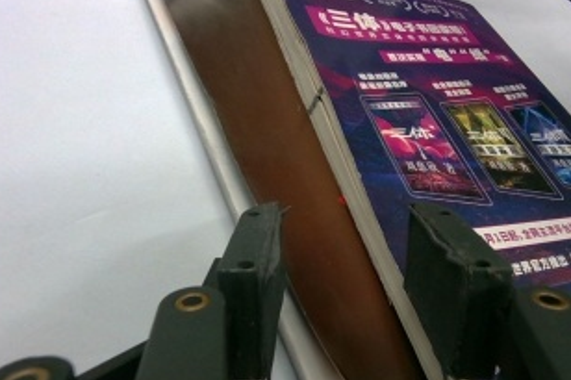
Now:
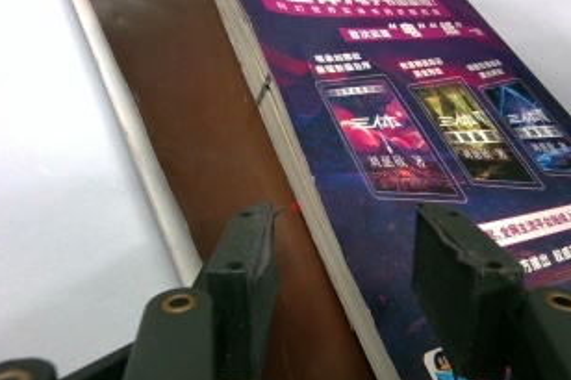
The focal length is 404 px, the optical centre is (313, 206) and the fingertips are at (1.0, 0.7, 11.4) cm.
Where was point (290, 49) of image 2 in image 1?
[337, 67]
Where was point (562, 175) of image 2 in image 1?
out of view
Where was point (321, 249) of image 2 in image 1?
[364, 235]
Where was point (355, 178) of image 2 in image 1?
[394, 179]
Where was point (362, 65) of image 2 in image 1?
[399, 84]
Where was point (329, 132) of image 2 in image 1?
[371, 138]
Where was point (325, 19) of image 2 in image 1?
[367, 43]
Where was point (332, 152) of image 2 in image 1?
[375, 155]
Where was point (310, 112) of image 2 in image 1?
[356, 120]
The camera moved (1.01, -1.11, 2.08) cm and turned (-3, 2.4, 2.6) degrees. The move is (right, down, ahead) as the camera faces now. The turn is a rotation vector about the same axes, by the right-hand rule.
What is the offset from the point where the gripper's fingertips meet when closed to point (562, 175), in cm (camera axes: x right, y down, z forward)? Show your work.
In image 1: out of view, so can't triangulate
Estimated depth: about 18.6 cm
Right of the camera = (x - centre x) * depth / focal length = (562 - 313) * 18.6 / 404 = 11.5 cm
Down from the camera = (y - centre y) * depth / focal length = (175 - 206) * 18.6 / 404 = -1.4 cm
From the fingertips = (right, down, depth) - fingertips = (11.5, -1.4, 18.6) - (1.0, 0.7, 11.4) = (10.5, -2.1, 7.2) cm
Is that point where the fingertips would close? no
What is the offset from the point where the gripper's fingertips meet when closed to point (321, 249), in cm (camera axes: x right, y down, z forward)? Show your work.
In image 1: (364, 235)
Lens distortion: small
Without the rotation = (364, 235) rotated by (3, -2.4, -2.6) degrees = (348, 212)
Parallax in y = 212 - 249 = -37 px
Pixels from centre = 212 - 206 = 6 px
Depth = (focal length * move down - pixels from centre * move ahead) / parallax = (404 * (-1.11) - 6 * 2.08) / (-37) = (-448.44 - 12.48) / (-37) = -460.92 / (-37) = 12.5 cm
Right of the camera = (x - centre x) * depth / focal length = (321 - 313) * 12.5 / 404 = 0.2 cm
Down from the camera = (y - centre y) * depth / focal length = (249 - 206) * 12.5 / 404 = 1.3 cm
From the fingertips = (right, down, depth) - fingertips = (0.2, 1.3, 12.5) - (1.0, 0.7, 11.4) = (-0.8, 0.6, 1.1) cm
Is that point where the fingertips would close? maybe
